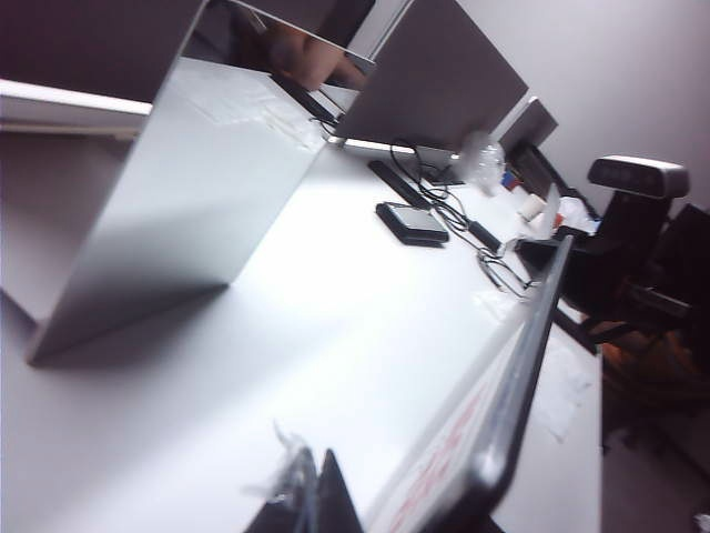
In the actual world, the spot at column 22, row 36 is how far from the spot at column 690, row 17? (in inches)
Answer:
96.3 in
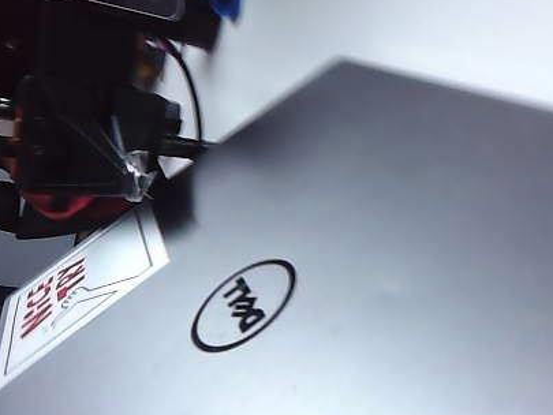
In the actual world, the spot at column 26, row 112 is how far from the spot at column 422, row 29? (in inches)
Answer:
7.9 in
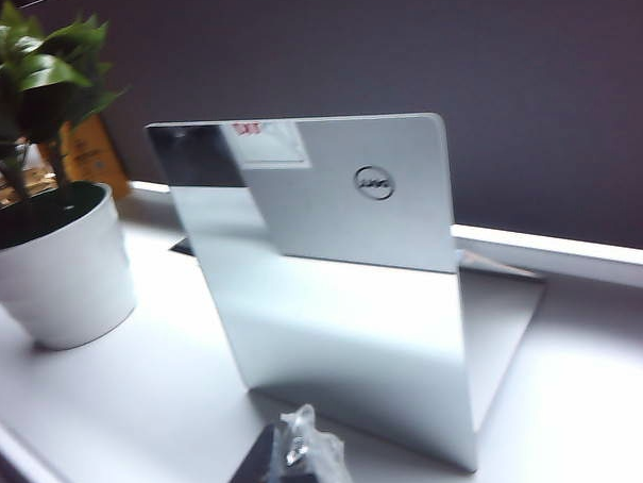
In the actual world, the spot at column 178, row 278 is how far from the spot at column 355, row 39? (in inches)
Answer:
13.9 in
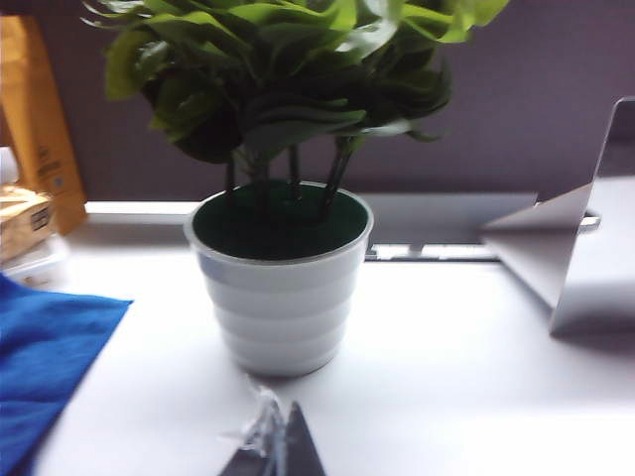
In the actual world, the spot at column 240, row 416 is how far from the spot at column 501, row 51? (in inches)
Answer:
21.0 in
